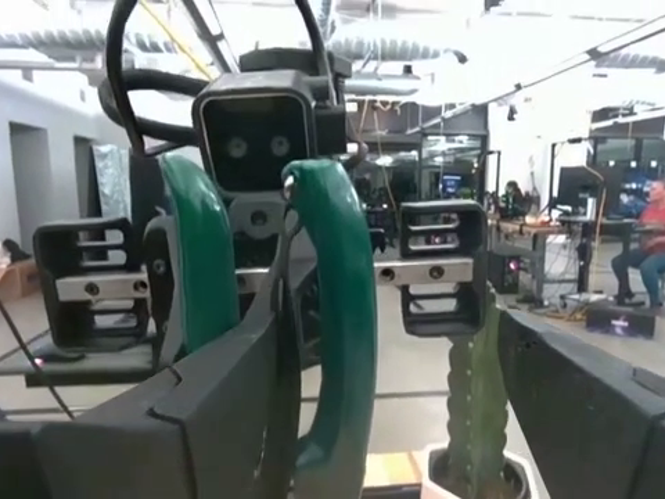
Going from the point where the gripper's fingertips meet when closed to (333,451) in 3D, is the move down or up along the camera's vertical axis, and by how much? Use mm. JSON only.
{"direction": "down", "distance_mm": 30}

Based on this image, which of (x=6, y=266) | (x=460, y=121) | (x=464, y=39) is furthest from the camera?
(x=460, y=121)

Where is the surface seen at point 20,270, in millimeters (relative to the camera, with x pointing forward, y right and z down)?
(5157, -3539, 243)

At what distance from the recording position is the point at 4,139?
5307 millimetres

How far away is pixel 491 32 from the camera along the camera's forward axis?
460.7 cm

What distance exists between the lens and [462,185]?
5.91m

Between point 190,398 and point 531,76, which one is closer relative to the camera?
point 190,398

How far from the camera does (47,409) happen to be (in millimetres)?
2669

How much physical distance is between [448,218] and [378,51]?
4976 mm

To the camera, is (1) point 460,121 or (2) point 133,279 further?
(1) point 460,121

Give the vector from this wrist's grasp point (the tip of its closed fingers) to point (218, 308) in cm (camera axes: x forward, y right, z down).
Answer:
(-0.8, -4.0, -0.6)

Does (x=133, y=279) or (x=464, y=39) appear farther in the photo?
(x=464, y=39)

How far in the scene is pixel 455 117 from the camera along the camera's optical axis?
5.83 meters

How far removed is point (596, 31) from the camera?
455.5cm

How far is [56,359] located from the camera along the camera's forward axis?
104.8cm

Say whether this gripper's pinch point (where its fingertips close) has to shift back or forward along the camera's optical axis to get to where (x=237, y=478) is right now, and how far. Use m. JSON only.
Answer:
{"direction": "back", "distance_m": 0.030}

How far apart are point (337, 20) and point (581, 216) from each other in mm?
3147

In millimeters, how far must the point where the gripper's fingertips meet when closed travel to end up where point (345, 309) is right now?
20

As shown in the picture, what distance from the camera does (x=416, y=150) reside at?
5920 mm

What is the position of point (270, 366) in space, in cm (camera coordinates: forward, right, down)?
(9.5, -1.3, 2.5)

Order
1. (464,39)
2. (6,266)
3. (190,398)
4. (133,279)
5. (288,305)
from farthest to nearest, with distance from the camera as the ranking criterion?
(6,266) > (464,39) > (133,279) > (288,305) > (190,398)

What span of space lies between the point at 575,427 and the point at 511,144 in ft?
20.78

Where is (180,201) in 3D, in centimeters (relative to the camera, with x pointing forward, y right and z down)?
(9.5, -3.2, -1.0)

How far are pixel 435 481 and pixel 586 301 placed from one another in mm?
4443

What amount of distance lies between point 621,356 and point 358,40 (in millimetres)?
3756

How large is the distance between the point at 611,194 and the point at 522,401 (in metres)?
5.00

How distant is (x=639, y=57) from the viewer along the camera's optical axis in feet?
16.25
